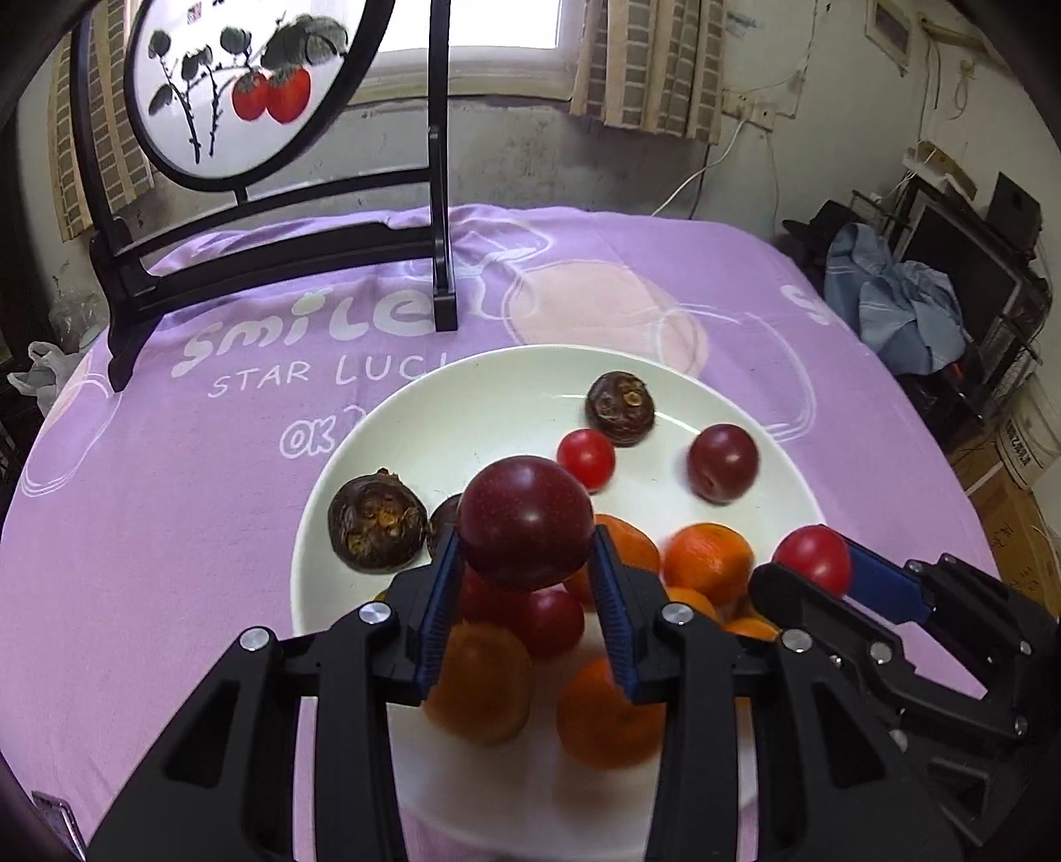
Which of the small tomato at column 584, row 457 or the dark red plum at column 523, row 518 would a ball rolled straight from the camera at constant speed hit first, if aimed at each in turn?

the dark red plum

For which would a laser rangefinder at the camera measure a shorter light flight time: the small tomato at column 584, row 457 or the dark red plum at column 523, row 518?

the dark red plum

